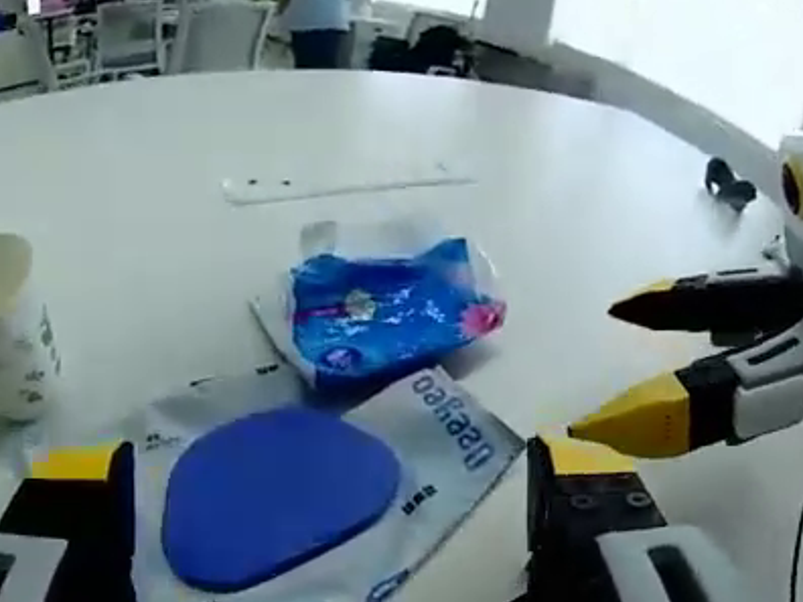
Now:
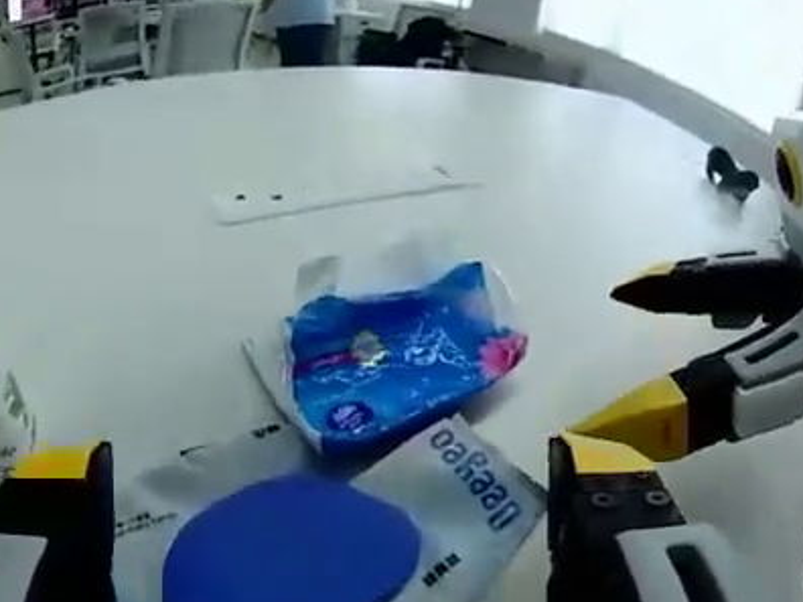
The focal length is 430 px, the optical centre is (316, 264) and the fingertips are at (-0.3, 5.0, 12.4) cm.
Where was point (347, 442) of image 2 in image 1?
[339, 377]
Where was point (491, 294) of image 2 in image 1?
[474, 268]
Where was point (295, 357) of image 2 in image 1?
[296, 304]
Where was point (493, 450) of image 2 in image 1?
[470, 397]
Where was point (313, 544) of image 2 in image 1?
[303, 466]
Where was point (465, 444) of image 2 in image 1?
[444, 390]
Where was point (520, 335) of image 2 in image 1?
[498, 303]
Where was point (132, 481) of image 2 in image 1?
[147, 405]
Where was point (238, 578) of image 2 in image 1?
[235, 494]
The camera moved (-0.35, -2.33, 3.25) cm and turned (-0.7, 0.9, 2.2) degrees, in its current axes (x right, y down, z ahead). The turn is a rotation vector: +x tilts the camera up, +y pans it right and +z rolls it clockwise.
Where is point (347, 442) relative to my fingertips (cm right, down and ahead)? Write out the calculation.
Match in image 1: (339, 377)
Lens distortion: too large to triangulate
Depth ≈ 17.0 cm
Right of the camera ≈ 1.3 cm
Down from the camera ≈ 7.5 cm
Offset = (right, down, depth) - fingertips = (1.3, 7.5, 17.0) - (-0.3, 5.0, 12.4) = (1.6, 2.5, 4.6) cm
Between the fingers? no
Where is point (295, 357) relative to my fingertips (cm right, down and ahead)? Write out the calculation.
Match in image 1: (296, 304)
Lens distortion: small
Without the rotation = (296, 304) rotated by (0.7, -0.9, -2.2) degrees = (291, 300)
Parallax in y = 300 - 357 = -57 px
Pixels from centre = 300 - 264 = 36 px
Depth = (focal length × move down - pixels from centre × move ahead) / parallax = (430 × (-2.33) - 36 × 3.25) / (-57) = (-1001.9 - 117) / (-57) = -1118.9 / (-57) = 19.6 cm
Right of the camera = (x - centre x) × depth / focal length = (295 - 316) × 19.6 / 430 = -1.0 cm
Down from the camera = (y - centre y) × depth / focal length = (357 - 264) × 19.6 / 430 = 4.2 cm
Offset = (right, down, depth) - fingertips = (-1.0, 4.2, 19.6) - (-0.3, 5.0, 12.4) = (-0.7, -0.8, 7.2) cm
Between the fingers? no
